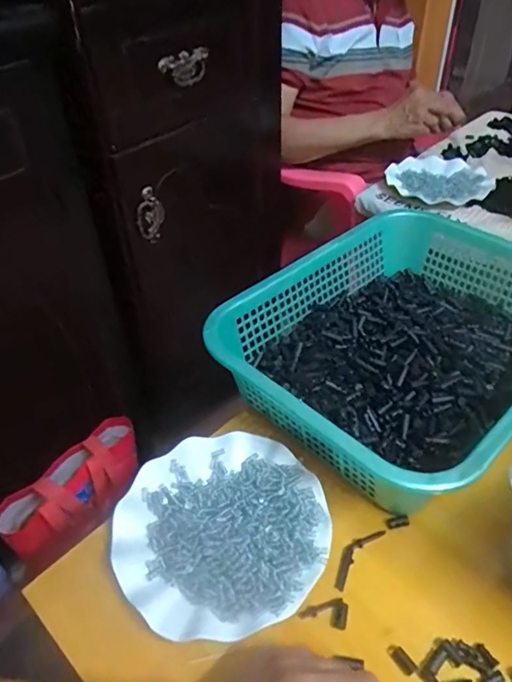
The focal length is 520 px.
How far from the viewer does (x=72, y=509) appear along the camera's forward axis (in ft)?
2.691

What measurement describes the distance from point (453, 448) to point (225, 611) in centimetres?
23.7

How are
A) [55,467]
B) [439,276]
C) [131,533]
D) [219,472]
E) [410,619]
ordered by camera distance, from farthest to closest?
1. [55,467]
2. [439,276]
3. [219,472]
4. [131,533]
5. [410,619]

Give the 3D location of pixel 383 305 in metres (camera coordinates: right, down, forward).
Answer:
(0.160, -0.045, 0.651)

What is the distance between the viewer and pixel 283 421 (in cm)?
52.3

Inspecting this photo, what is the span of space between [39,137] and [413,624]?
674 mm

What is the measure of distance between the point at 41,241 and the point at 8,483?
409mm

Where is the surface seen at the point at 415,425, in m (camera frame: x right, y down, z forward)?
(0.153, 0.081, 0.500)

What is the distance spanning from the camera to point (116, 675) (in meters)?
0.387

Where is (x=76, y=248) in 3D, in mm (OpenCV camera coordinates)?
(-260, -134, 752)

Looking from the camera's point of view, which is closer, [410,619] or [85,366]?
[410,619]

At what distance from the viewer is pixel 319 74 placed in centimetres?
106.1

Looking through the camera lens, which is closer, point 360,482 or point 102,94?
point 360,482

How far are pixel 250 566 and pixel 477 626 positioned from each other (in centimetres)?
18.1

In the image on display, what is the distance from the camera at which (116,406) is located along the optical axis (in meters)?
0.936

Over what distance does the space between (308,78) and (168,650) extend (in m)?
1.020

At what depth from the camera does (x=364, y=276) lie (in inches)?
27.54

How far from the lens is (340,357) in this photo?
55.4cm

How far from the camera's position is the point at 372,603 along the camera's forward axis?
0.424 m

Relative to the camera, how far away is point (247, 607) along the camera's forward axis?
404 mm

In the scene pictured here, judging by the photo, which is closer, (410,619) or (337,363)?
(410,619)

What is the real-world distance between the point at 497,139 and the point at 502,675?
1.062 m

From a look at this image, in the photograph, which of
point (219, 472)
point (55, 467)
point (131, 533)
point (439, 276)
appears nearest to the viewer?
point (131, 533)
